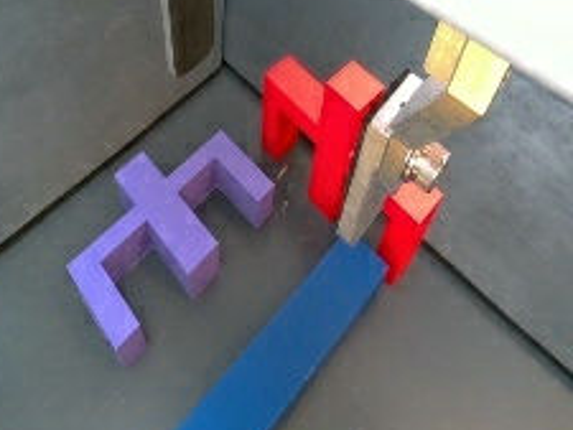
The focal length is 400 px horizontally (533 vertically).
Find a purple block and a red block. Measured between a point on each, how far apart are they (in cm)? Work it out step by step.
Purple block: pixel (159, 217), depth: about 31.7 cm
Red block: pixel (411, 212), depth: about 27.3 cm
Gap in the image plane: about 18.2 cm
Depth gap = 31.7 - 27.3 = 4.4 cm
Straight-line distance = sqrt(gap in the image plane^2 + depth gap^2) = sqrt(18.2^2 + 4.4^2) = 18.7 cm
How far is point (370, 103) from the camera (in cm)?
27.9
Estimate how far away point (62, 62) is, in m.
0.349
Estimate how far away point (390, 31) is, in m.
0.299
